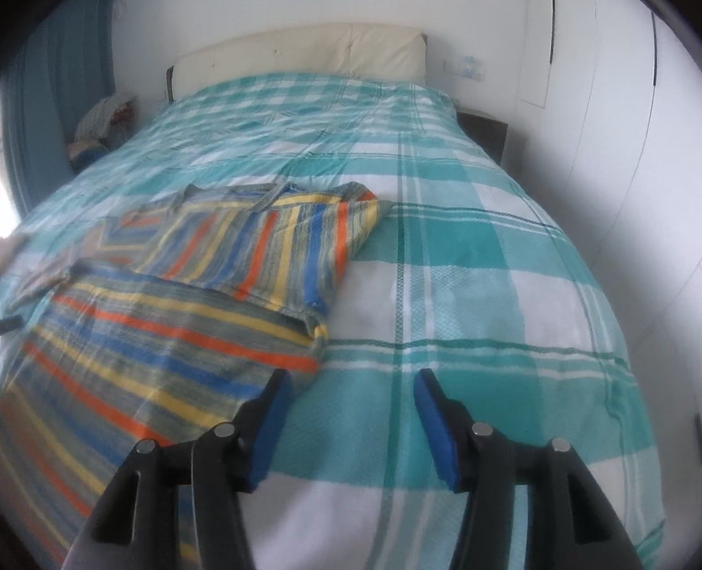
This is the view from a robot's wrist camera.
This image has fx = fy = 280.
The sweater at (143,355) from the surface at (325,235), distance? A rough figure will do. 0.18 m
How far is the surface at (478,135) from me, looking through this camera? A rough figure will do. 1.22 m
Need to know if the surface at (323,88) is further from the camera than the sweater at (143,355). yes
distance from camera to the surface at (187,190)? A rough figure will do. 0.35 m
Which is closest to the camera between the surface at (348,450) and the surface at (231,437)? the surface at (231,437)
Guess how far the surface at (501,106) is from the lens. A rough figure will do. 1.34 m
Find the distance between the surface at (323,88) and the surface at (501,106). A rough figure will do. 1.13 m
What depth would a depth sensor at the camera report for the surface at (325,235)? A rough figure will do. 0.25 m
